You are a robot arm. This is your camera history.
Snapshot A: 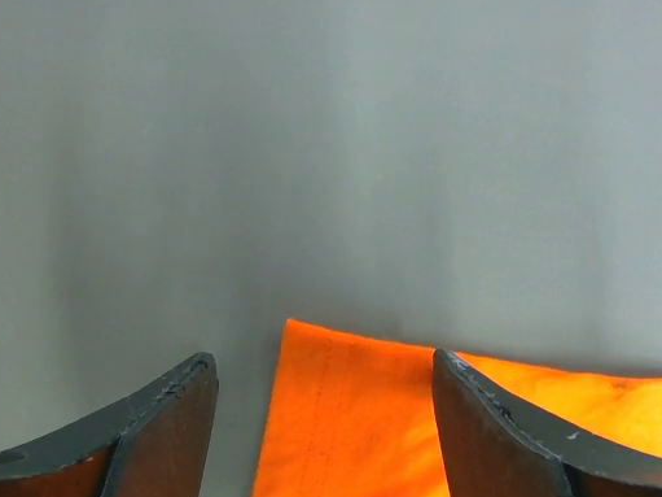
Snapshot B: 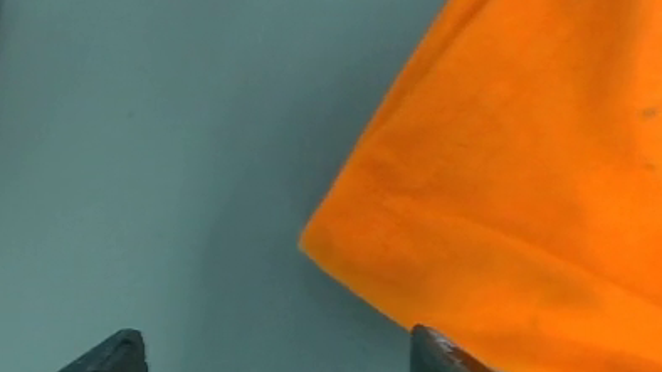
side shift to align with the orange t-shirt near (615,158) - right by 8 cm
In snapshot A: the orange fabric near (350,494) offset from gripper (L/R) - right by 1 cm
